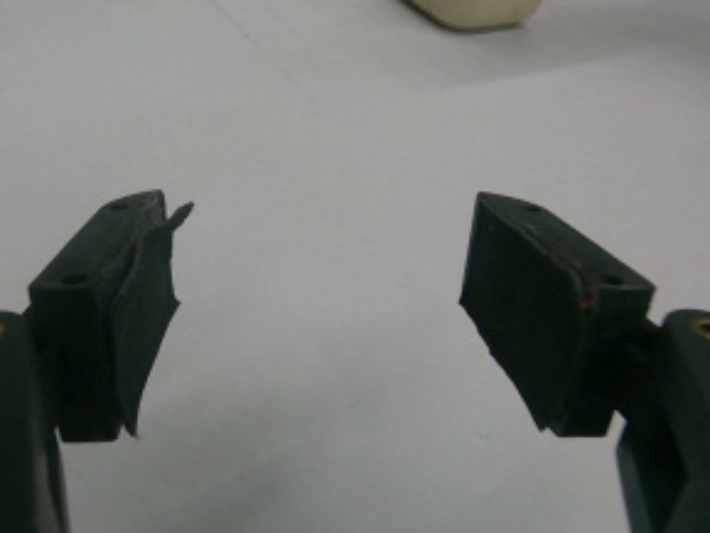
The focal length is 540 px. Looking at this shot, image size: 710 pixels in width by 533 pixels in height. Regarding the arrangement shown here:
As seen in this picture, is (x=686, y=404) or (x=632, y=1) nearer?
(x=686, y=404)

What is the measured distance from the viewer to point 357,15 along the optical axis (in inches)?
13.08

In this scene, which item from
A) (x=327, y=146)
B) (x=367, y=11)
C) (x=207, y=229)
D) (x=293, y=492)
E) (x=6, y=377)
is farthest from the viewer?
(x=367, y=11)

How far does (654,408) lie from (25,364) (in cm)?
8.3

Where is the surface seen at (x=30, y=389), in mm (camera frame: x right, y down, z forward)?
(-39, 15, 59)

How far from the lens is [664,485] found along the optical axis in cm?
7.2

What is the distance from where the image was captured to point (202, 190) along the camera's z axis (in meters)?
0.196

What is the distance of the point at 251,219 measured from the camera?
0.628ft

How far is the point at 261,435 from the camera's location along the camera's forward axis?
13.8 cm

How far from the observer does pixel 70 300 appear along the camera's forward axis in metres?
0.070

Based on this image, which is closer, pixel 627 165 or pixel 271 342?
pixel 271 342

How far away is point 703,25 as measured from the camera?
1.440ft

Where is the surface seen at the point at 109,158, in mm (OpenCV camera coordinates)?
(-95, -42, 197)

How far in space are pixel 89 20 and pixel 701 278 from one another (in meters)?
0.307

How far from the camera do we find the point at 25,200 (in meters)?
0.173

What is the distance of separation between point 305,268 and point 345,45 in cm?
17.4

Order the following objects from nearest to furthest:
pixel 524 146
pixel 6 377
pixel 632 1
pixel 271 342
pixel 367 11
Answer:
pixel 6 377, pixel 271 342, pixel 524 146, pixel 367 11, pixel 632 1

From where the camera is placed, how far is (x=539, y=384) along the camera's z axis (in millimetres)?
93

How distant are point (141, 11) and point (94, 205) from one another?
162mm

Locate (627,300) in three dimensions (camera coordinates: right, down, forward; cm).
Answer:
(3.9, 0.5, 8.1)

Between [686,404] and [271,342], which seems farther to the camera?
[271,342]

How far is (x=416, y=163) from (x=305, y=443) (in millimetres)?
139

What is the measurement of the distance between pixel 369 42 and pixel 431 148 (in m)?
0.101
